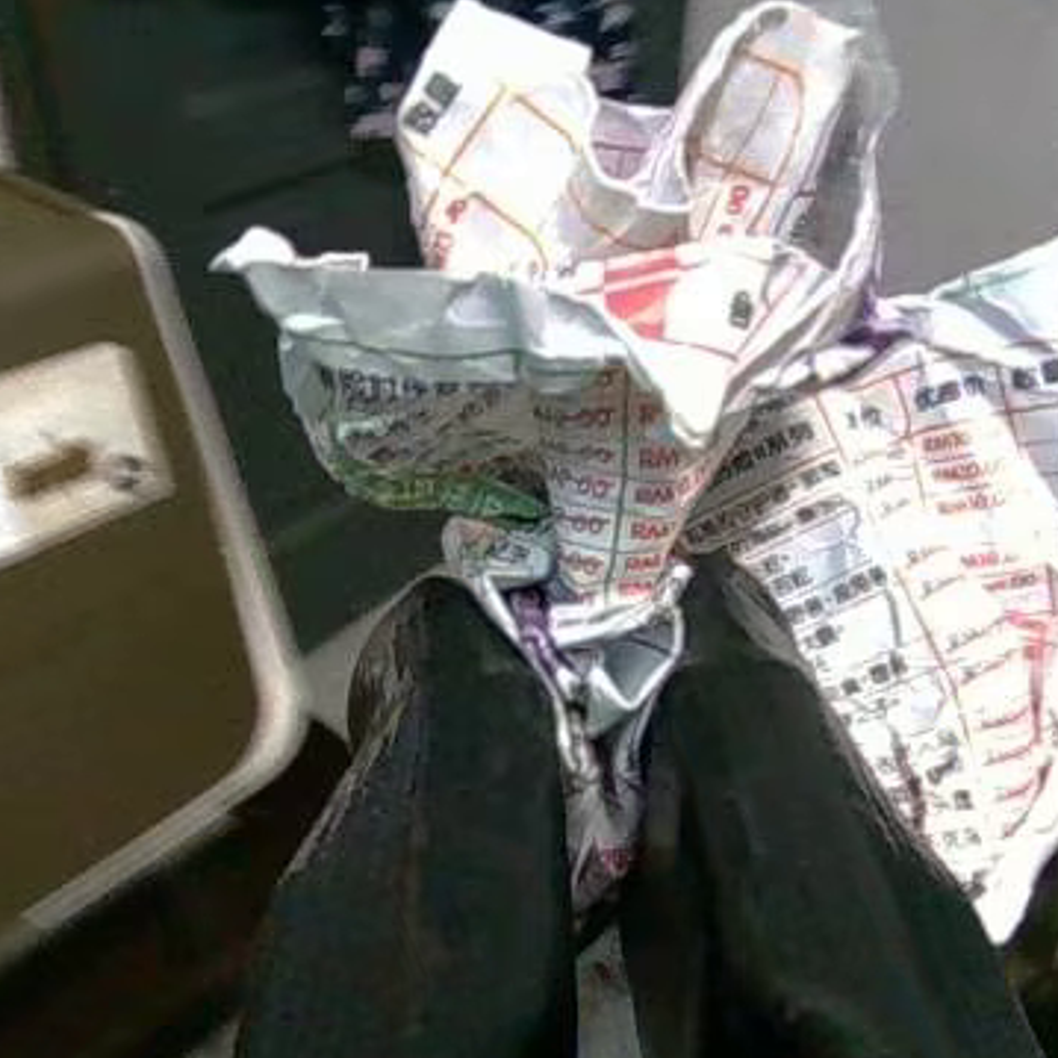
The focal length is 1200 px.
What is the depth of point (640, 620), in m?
0.08
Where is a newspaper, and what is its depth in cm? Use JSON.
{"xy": [640, 361], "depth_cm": 7.0}
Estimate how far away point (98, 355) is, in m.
0.36
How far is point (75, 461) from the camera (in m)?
0.36
